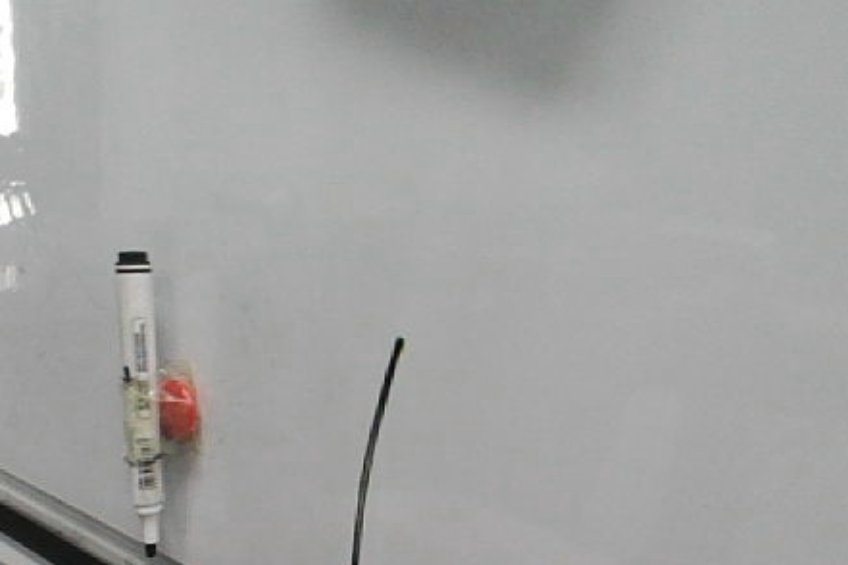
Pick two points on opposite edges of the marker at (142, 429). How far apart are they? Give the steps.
True size ≈ 13.9 cm
Edge pixels: (132, 250), (150, 555)
Size in pixels = √((150 − 132)² + (555 − 250)²) = 306 px
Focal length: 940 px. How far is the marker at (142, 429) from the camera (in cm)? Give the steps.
Distance from the camera = focal length × true size / size in pixels = 940 × 13.9 / 306 = 42.7 cm
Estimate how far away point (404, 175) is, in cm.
32.2
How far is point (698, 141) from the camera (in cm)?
25.3
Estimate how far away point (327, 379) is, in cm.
36.3
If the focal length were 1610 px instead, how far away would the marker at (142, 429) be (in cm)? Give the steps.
Distance from the camera = focal length × true size / size in pixels = 1610 × 13.9 / 306 = 73.1 cm
